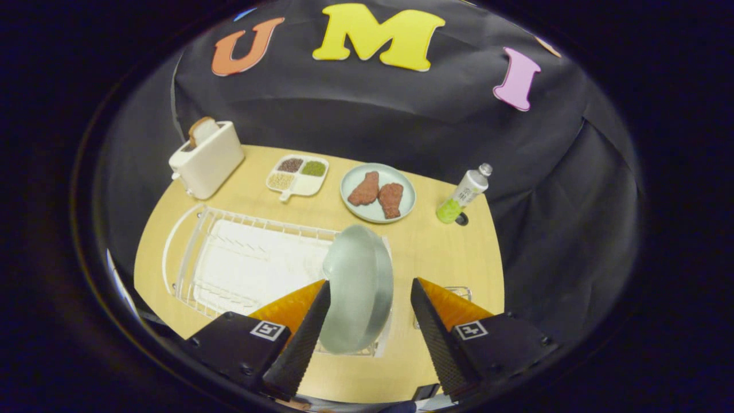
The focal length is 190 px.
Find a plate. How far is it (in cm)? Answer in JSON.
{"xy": [370, 213], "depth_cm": 45.1}
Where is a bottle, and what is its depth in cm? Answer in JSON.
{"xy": [475, 184], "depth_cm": 34.5}
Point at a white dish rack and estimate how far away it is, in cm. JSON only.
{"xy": [253, 257], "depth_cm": 31.4}
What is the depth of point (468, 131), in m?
0.497
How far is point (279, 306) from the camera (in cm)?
9.1
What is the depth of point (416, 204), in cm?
49.6
